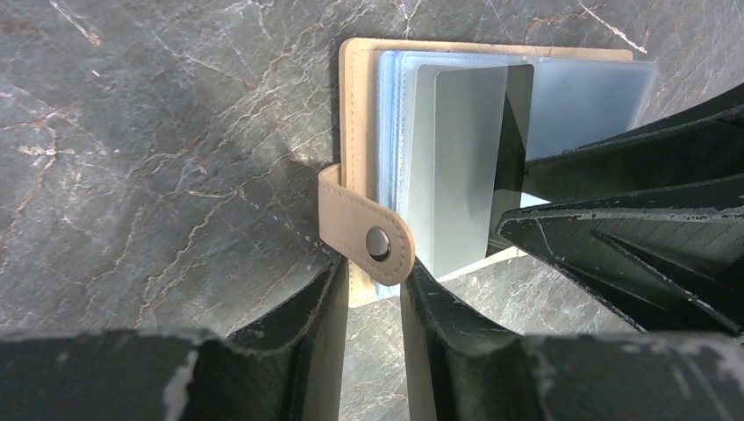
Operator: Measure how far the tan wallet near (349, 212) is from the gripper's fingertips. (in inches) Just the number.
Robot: 1.5
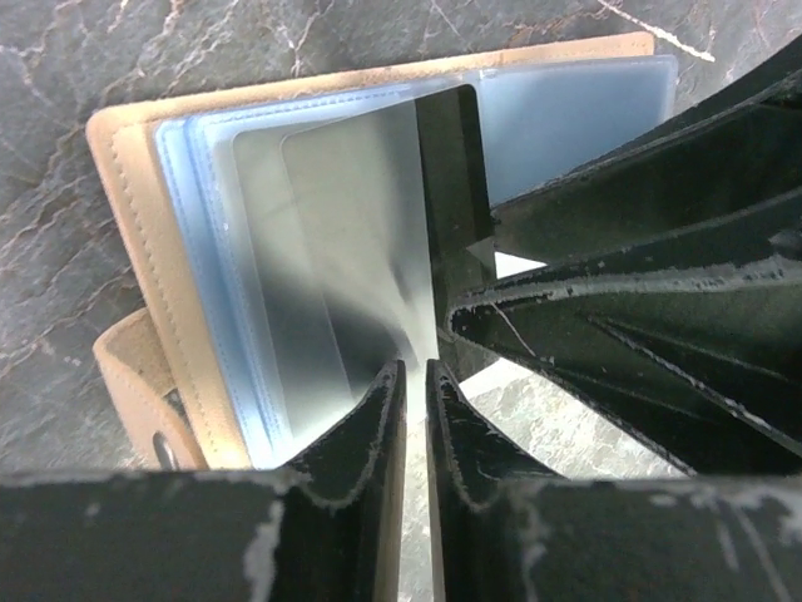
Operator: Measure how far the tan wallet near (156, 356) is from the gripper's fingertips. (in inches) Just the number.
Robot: 2.5
